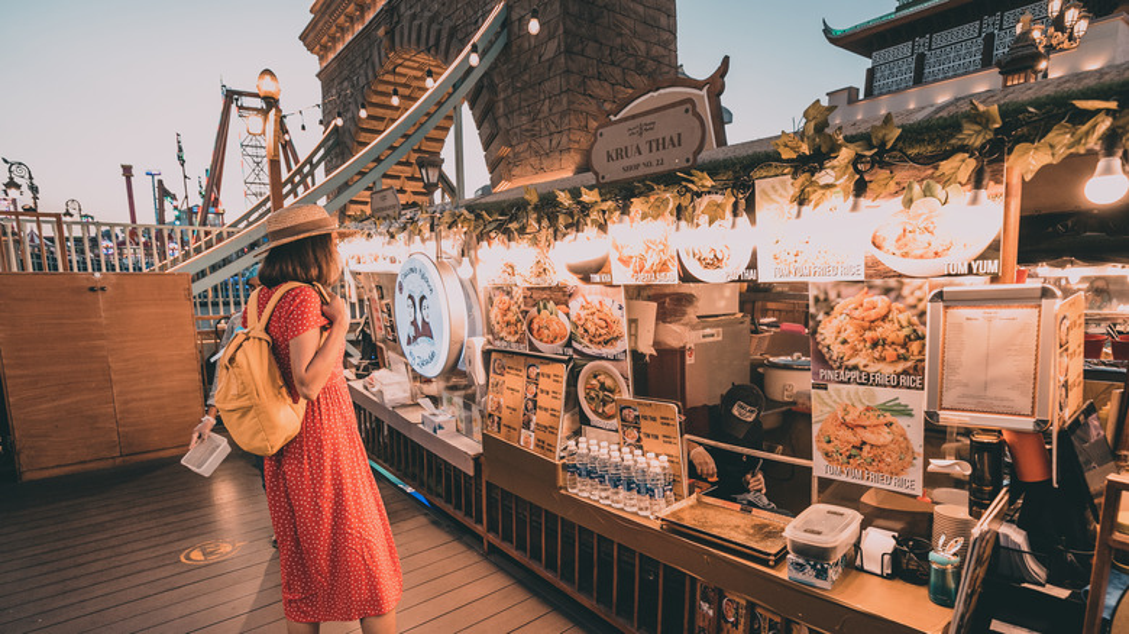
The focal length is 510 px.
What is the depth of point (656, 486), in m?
2.807
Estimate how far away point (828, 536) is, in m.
2.078
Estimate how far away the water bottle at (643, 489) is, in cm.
282.8
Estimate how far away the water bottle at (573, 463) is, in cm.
325.4
